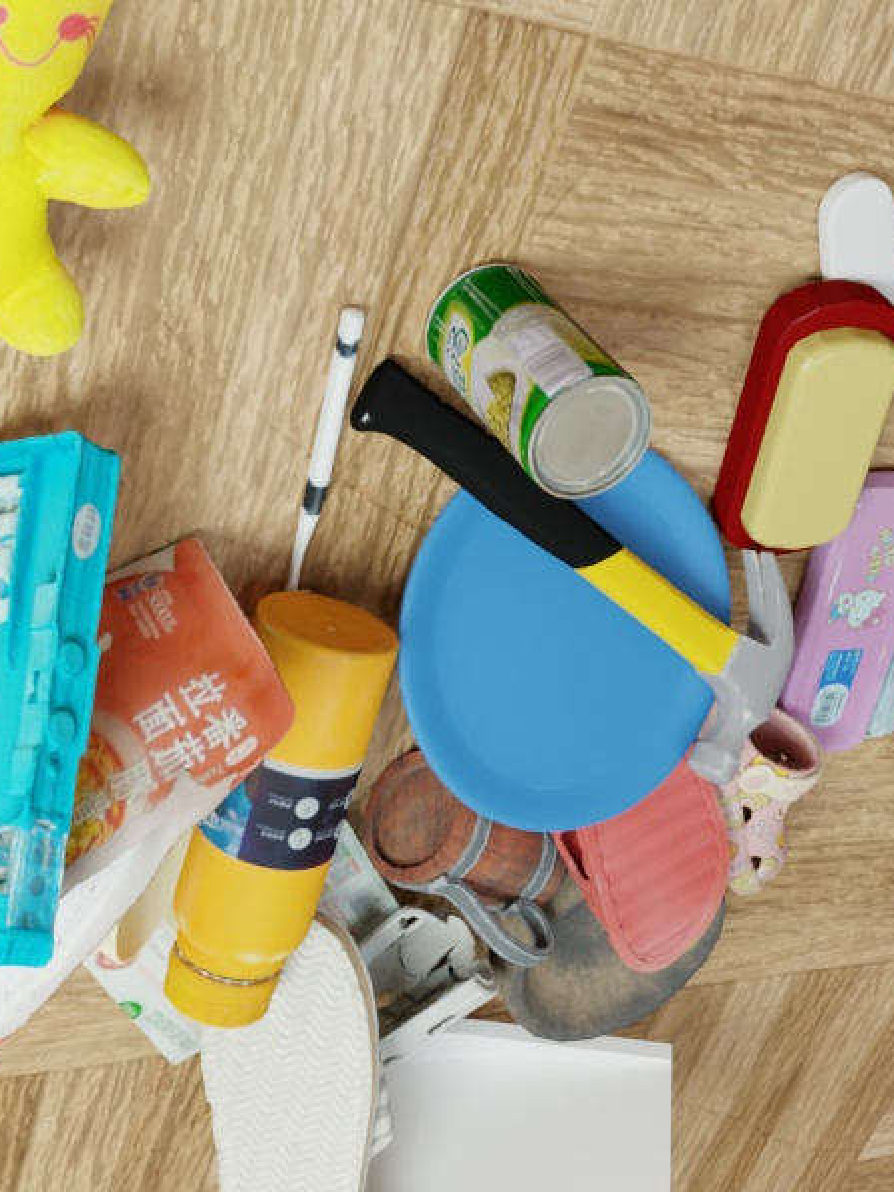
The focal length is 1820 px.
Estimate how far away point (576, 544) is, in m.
0.974
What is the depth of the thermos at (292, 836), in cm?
97.1
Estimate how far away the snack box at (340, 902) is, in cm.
108.3
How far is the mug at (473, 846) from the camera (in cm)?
108.5
